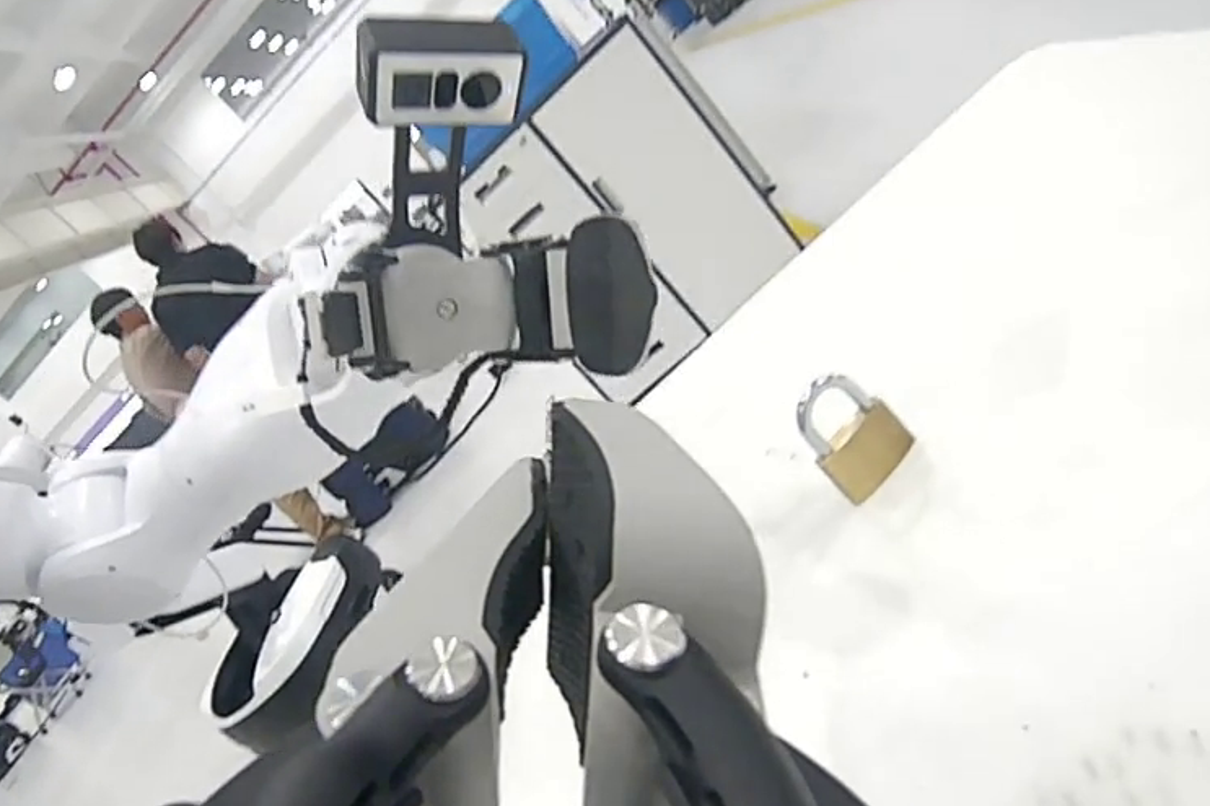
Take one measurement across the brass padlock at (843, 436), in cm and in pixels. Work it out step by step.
Physical size ≈ 4.4 cm
Opposite edges: (816, 465), (880, 400)
Apparent size = √((880 − 816)² + (465 − 400)²) = 91 px
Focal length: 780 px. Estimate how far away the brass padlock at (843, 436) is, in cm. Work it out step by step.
Distance = focal length × physical size ÷ apparent size = 780 × 4.4 ÷ 91 = 37.7 cm
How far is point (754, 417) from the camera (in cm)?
50.7
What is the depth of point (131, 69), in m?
5.536
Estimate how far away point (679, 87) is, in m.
2.056
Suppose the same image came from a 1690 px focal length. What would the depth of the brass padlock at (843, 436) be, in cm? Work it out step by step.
Distance = focal length × physical size ÷ apparent size = 1690 × 4.4 ÷ 91 = 81.7 cm
